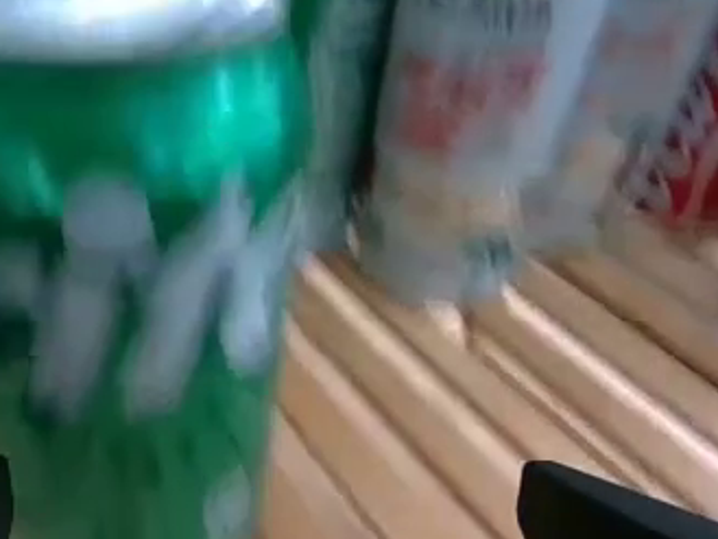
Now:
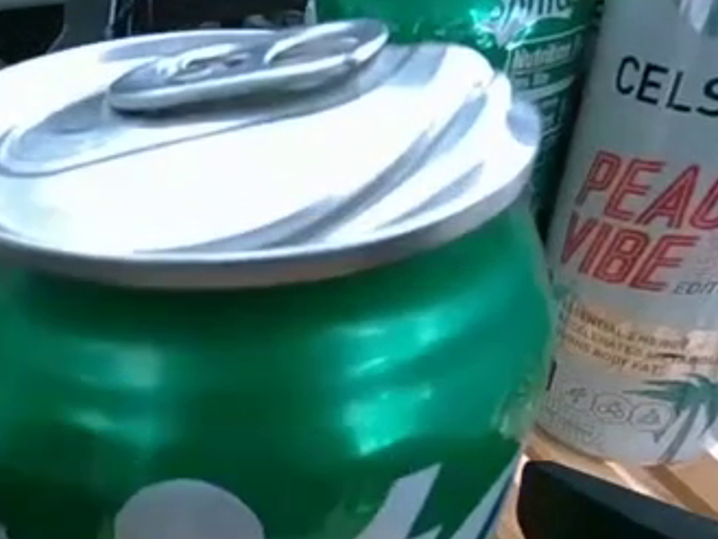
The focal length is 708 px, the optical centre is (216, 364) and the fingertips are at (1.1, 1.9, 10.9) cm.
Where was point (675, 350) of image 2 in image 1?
[463, 205]
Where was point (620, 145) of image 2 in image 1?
[419, 44]
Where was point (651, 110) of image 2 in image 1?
[437, 17]
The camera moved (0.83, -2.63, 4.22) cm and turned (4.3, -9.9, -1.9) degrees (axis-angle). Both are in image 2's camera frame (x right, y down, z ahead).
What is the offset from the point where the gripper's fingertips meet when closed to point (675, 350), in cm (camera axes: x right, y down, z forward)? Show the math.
Match in image 1: (463, 205)
Lens distortion: small
Without the rotation = (463, 205) rotated by (-4.3, 9.9, 1.9) degrees = (611, 261)
Disparity in y = 261 - 350 = -89 px
Pixels from centre = 261 - 364 = -103 px
Depth = (focal length * move down - pixels from centre * move ahead) / disparity = (708 * (-2.63) - (-103) * 4.22) / (-89) = (-1862.04 - (-434.66)) / (-89) = -1427.38 / (-89) = 16.0 cm
Right of the camera = (x - centre x) * depth / focal length = (675 - 216) * 16.0 / 708 = 10.4 cm
Down from the camera = (y - centre y) * depth / focal length = (350 - 364) * 16.0 / 708 = -0.3 cm
Offset = (right, down, depth) - fingertips = (10.4, -0.3, 16.0) - (1.1, 1.9, 10.9) = (9.3, -2.2, 5.1) cm
Is that point where the fingertips would close? no
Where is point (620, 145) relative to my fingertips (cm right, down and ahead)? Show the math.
Match in image 1: (419, 44)
Lens distortion: small
Without the rotation = (419, 44) rotated by (-4.3, 9.9, 1.9) degrees = (561, 96)
Disparity in x = 561 - 620 = -59 px
Pixels from centre = 561 - 216 = 345 px
Depth = (focal length * move right - pixels from centre * move ahead) / disparity = (708 * 0.83 - 345 * 4.22) / (-59) = (587.64 - 1455.9) / (-59) = -868.26 / (-59) = 14.7 cm
Right of the camera = (x - centre x) * depth / focal length = (620 - 216) * 14.7 / 708 = 8.4 cm
Down from the camera = (y - centre y) * depth / focal length = (145 - 364) * 14.7 / 708 = -4.5 cm
Offset = (right, down, depth) - fingertips = (8.4, -4.5, 14.7) - (1.1, 1.9, 10.9) = (7.3, -6.4, 3.8) cm
Is that point where the fingertips would close? no
